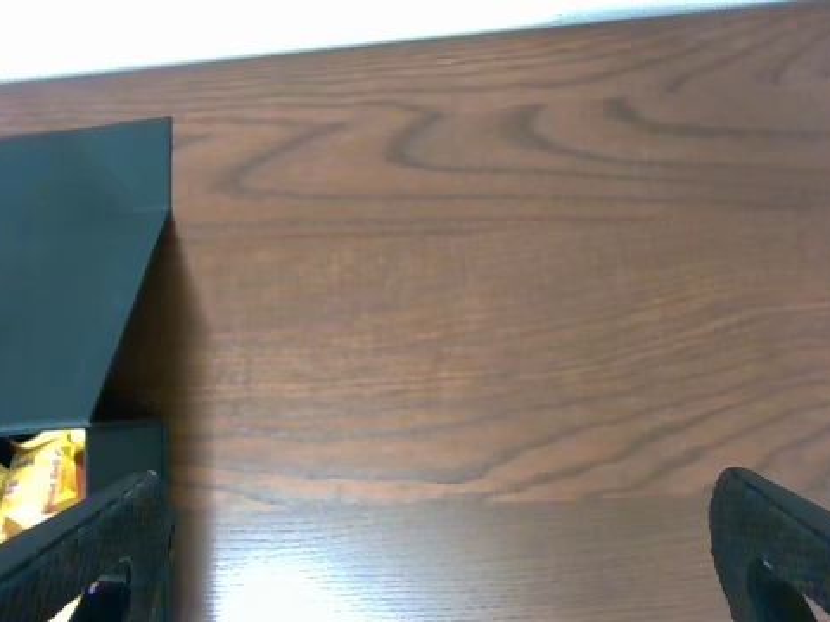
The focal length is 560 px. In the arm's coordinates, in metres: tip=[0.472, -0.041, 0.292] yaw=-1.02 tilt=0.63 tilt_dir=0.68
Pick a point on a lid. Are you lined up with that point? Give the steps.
Lid: pixel (40, 275)
Spot straight below the gripper: (473, 442)
Offset right in the image ≈ -0.314 m
Offset up in the image ≈ 0.116 m
Image right, in the arm's axes = (cos(yaw), sin(yaw)) = (cos(-1.02), sin(-1.02)) = (0.523, -0.852)
Image up, in the arm's axes = (-sin(yaw), cos(yaw)) = (0.852, 0.523)
Move = offset right × image right + offset up × image up = -0.314 × (0.523, -0.852) + 0.116 × (0.852, 0.523) = (-0.065, 0.328) m
Target = tip + move = (0.472, -0.041) + (-0.065, 0.328) = (0.407, 0.287) m
Length of the move = √((-0.065)² + 0.328²) = 0.334 m
Lined up (within 0.02 m)? 0.334 ≥ 0.02, so no
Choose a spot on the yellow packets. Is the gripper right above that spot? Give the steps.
Yellow packets: pixel (12, 484)
Spot straight below the gripper: (473, 442)
Offset right in the image ≈ -0.311 m
Offset up in the image ≈ -0.031 m
Image right, in the arm's axes = (cos(yaw), sin(yaw)) = (cos(-1.02), sin(-1.02)) = (0.523, -0.852)
Image up, in the arm's axes = (-sin(yaw), cos(yaw)) = (0.852, 0.523)
Move = offset right × image right + offset up × image up = -0.311 × (0.523, -0.852) + (-0.031) × (0.852, 0.523) = (-0.189, 0.249) m
Target = tip + move = (0.472, -0.041) + (-0.189, 0.249) = (0.283, 0.208) m
Length of the move = √((-0.189)² + 0.249²) = 0.313 m
Lined up (within 0.02 m)? 0.313 ≥ 0.02, so no
